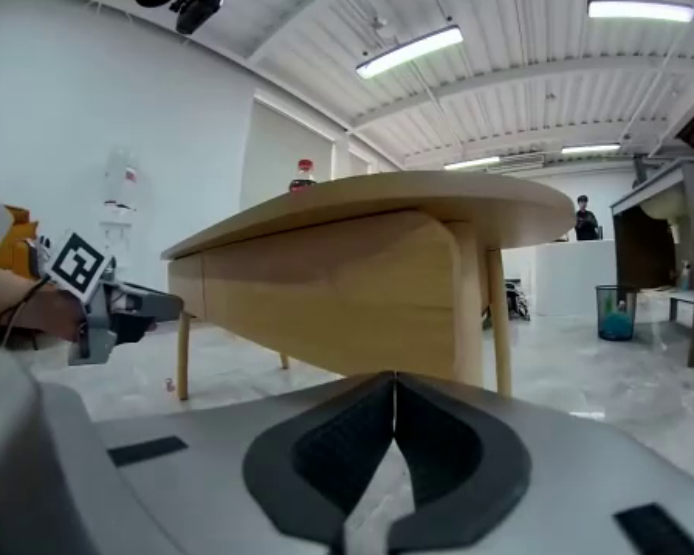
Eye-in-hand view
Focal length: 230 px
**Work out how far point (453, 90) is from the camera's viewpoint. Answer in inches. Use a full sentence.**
Point (453, 90) lies at roughly 92 inches from the camera.

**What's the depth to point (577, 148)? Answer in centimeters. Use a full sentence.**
The camera is separated from point (577, 148) by 257 centimeters.

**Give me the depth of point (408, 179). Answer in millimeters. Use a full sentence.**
From the lens, point (408, 179) is about 115 millimeters away.

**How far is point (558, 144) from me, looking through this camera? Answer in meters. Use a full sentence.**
Looking through the camera, point (558, 144) is about 3.04 meters away.

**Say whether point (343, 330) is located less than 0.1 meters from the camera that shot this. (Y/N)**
N

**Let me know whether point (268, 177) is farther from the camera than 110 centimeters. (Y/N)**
Y

